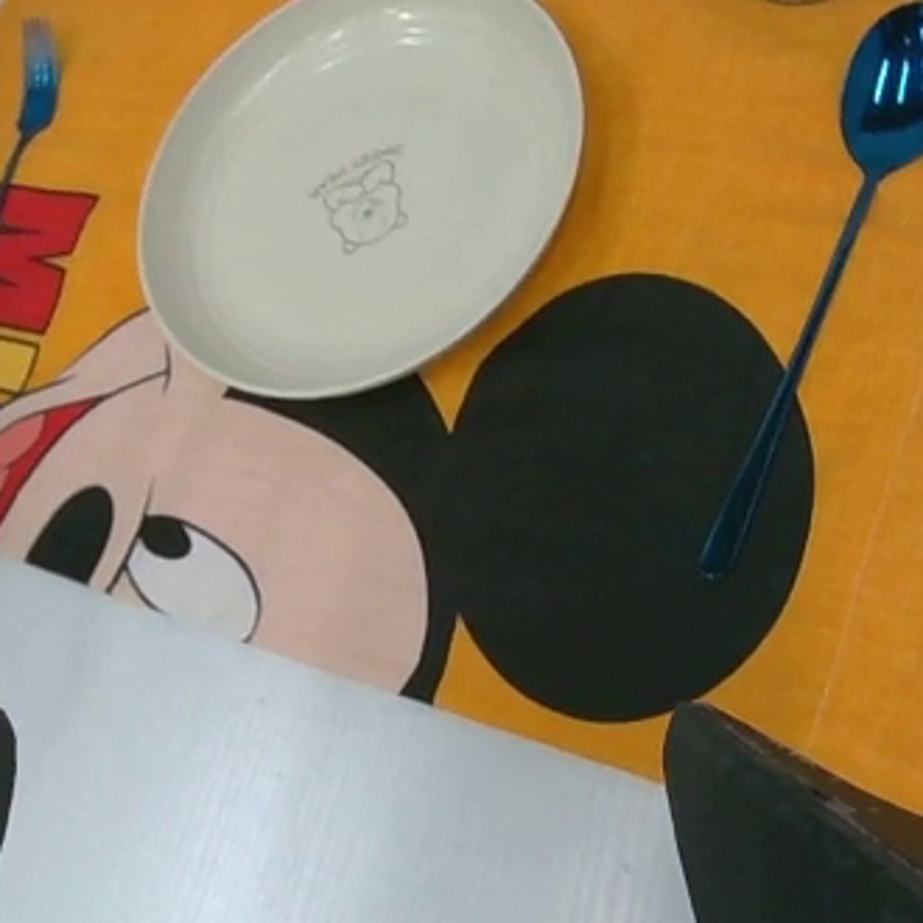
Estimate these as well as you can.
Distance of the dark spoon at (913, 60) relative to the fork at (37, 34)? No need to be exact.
429 mm
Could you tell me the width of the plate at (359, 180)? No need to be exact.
200 mm
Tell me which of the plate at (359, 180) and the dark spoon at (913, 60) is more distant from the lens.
The plate
